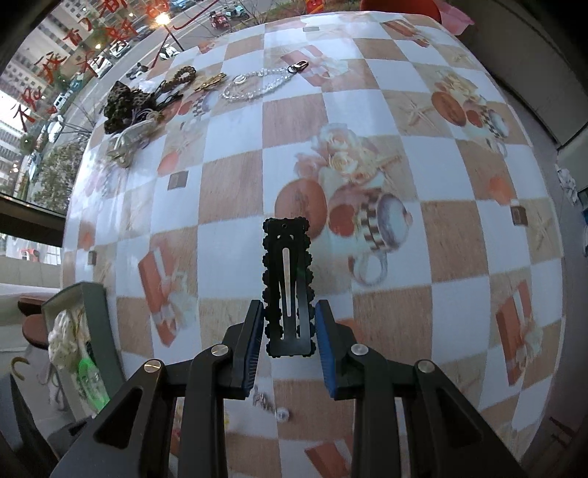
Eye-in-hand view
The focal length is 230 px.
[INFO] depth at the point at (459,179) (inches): 6
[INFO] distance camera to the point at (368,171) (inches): 7
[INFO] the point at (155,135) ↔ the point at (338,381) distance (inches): 13
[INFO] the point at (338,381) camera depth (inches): 3
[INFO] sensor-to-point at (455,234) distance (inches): 6
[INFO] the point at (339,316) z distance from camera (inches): 6
